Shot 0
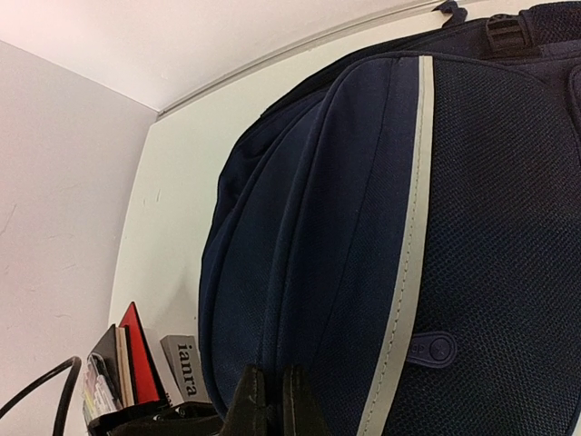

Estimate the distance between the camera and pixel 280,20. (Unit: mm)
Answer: Roughly 387 mm.
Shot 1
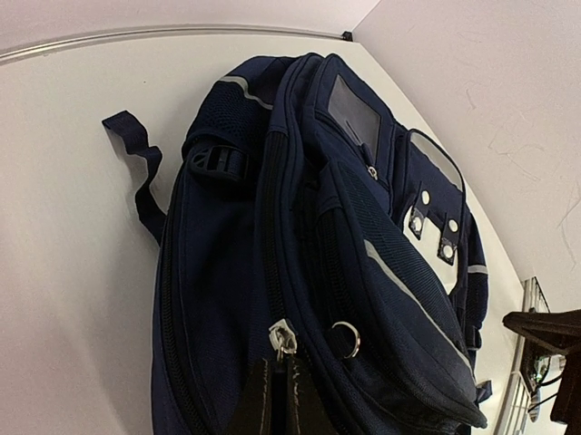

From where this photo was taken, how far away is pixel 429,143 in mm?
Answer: Roughly 366 mm.
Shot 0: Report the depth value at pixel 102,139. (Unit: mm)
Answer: Roughly 626 mm.
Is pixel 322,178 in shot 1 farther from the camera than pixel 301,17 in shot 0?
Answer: No.
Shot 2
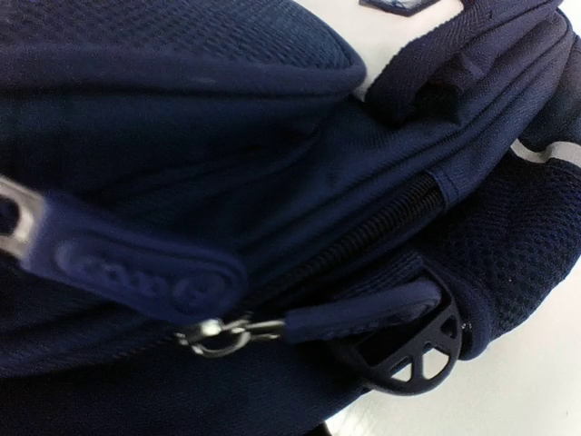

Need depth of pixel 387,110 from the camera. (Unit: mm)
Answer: Roughly 81 mm.
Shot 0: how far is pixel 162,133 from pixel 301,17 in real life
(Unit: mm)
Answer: Roughly 396 mm.
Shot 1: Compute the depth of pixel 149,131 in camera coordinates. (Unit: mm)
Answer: Roughly 246 mm.
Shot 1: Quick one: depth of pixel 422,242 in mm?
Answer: Roughly 289 mm.
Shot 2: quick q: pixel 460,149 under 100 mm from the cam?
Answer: Yes.
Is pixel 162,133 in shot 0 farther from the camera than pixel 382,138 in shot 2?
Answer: Yes.
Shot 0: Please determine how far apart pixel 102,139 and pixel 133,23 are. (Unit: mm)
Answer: Roughly 308 mm.
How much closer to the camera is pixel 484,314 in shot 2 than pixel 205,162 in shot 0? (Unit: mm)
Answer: 393 mm.
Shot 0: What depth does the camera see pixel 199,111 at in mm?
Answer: Roughly 535 mm.
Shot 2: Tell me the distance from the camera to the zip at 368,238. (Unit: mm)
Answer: Roughly 76 mm.
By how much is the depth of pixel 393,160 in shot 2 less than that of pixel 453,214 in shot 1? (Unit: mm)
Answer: 264 mm.
